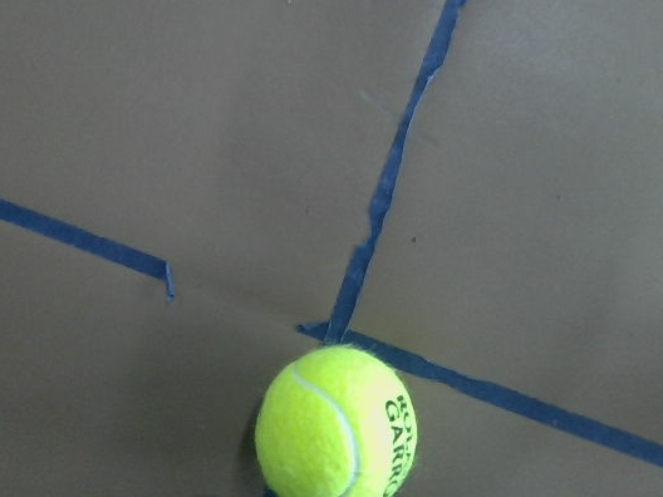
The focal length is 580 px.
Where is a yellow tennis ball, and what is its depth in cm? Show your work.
Position in the image: (335, 424)
Edges: (256, 421), (416, 421)
Apparent span = 416 - 256 = 160 px
Real span ≈ 6.6 cm
Distance from the camera = focal length × real span / apparent span = 580 × 6.6 / 160 = 23.9 cm
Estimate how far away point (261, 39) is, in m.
0.301
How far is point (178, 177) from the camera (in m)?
0.298
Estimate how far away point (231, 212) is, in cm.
29.5
